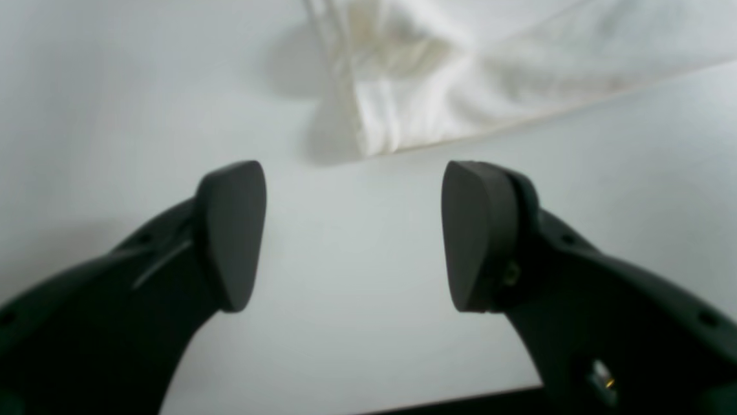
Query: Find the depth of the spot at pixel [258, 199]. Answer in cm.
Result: Maybe 10.9 cm.
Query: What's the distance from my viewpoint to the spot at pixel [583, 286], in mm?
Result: That's 68 mm.
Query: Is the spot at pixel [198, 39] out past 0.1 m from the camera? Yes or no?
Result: Yes.
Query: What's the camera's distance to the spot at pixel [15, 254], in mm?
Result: That's 231 mm.
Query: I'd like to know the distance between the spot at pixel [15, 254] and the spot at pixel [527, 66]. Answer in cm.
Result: 34.1 cm
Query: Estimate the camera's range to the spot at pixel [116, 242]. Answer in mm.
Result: Close to 223 mm.
